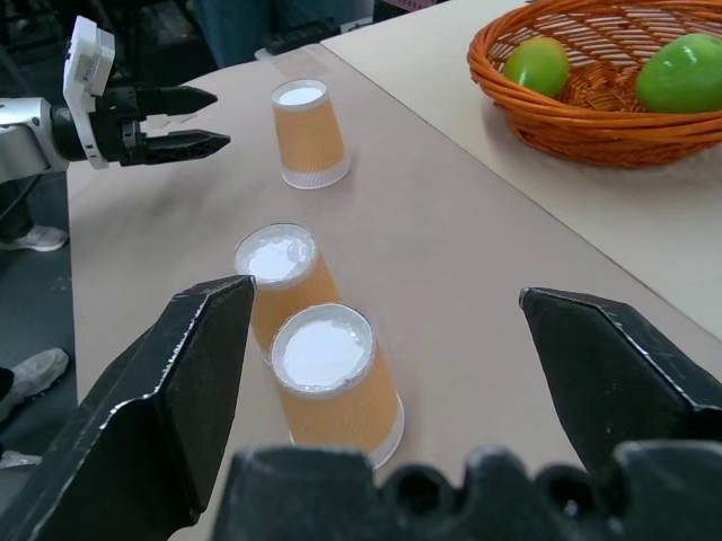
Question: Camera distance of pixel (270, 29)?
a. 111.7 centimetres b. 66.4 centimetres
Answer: a

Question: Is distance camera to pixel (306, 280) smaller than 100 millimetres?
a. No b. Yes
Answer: a

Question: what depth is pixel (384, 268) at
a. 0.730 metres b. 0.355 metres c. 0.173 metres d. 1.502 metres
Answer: b

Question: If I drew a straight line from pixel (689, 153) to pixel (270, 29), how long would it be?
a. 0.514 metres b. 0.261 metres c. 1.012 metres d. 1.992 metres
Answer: c

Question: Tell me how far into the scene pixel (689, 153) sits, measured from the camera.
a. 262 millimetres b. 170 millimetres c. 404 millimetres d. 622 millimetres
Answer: c

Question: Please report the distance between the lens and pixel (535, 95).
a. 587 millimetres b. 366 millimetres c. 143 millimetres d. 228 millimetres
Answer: b

